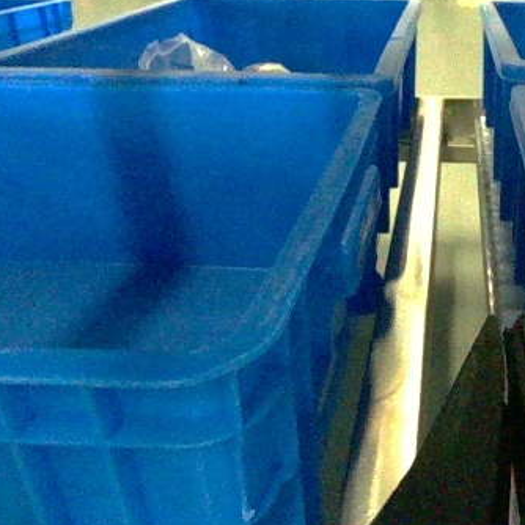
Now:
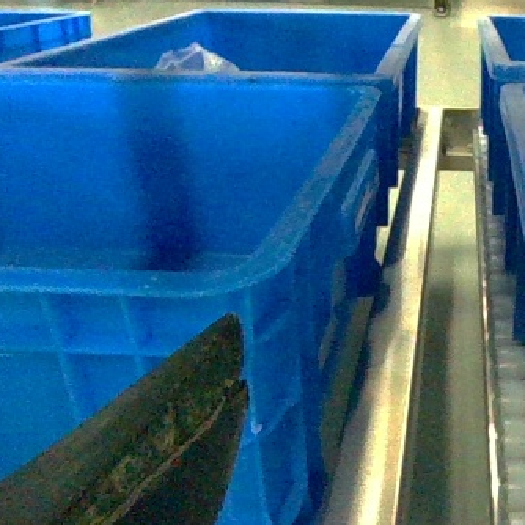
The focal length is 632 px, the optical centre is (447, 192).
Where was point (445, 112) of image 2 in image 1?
[445, 102]
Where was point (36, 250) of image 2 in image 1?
[13, 263]
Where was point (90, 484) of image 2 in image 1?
on the gripper
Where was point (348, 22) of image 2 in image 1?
[343, 8]
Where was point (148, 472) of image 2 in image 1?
on the gripper
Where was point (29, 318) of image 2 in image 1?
out of view
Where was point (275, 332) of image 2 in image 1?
[268, 408]
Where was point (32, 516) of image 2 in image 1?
on the gripper
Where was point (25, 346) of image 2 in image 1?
out of view
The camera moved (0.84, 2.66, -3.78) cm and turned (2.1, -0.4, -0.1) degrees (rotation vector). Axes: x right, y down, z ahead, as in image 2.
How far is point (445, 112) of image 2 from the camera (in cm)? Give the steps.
In image 1: (445, 102)
Lens distortion: small
Corrected for the turn = (445, 102) rotated by (-2.1, 0.4, 0.1) degrees = (450, 126)
Parallax in y = 126 - 112 = 14 px
Pixels from centre = 126 - 192 = -66 px
Depth = (focal length * move down - pixels from centre * move ahead) / parallax = (632 * 2.66 - (-66) * (-3.78)) / 14 = (1681.12 - 249.48) / 14 = 1431.64 / 14 = 102.3 cm
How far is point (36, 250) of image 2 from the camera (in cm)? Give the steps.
In image 1: (13, 263)
Lens distortion: small
Corrected for the turn = (13, 263) rotated by (-2.1, 0.4, 0.1) degrees = (17, 285)
Parallax in y = 285 - 250 = 35 px
Pixels from centre = 285 - 192 = 93 px
Depth = (focal length * move down - pixels from centre * move ahead) / parallax = (632 * 2.66 - 93 * (-3.78)) / 35 = (1681.12 - (-351.54)) / 35 = 2032.66 / 35 = 58.1 cm
